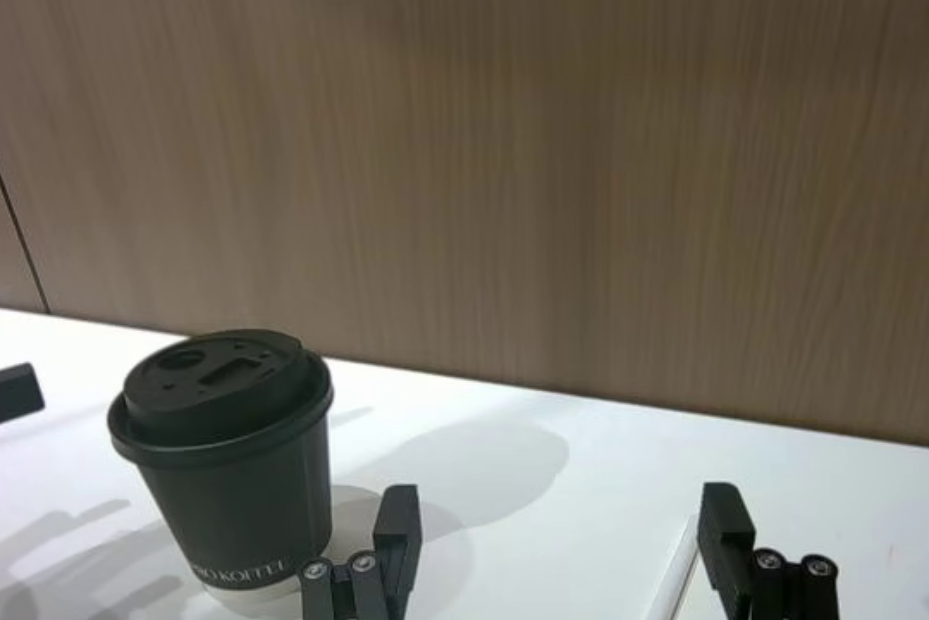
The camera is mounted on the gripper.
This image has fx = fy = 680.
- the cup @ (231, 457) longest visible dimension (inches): 4
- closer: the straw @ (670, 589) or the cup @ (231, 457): cup
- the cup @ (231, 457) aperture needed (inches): 3
